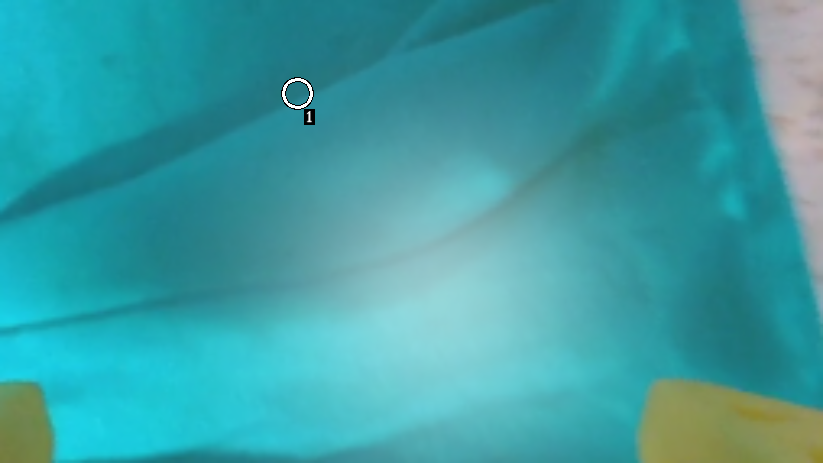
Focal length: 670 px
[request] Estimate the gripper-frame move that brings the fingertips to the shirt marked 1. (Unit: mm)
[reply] 8 millimetres to the left / 33 millimetres up / 41 millimetres forward.
